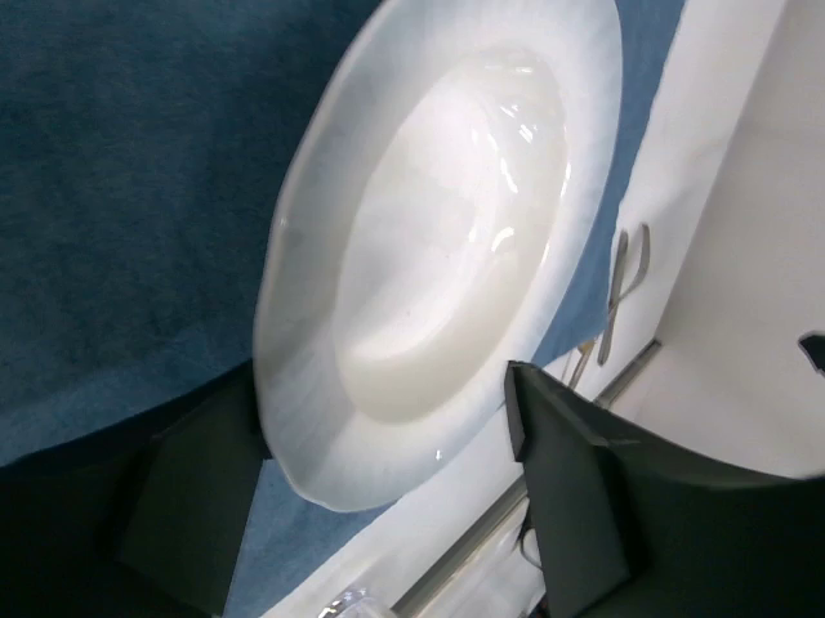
Input: Is the cloth located at 156,116 leftwards compared to the claw? Answer yes or no.
Output: Yes.
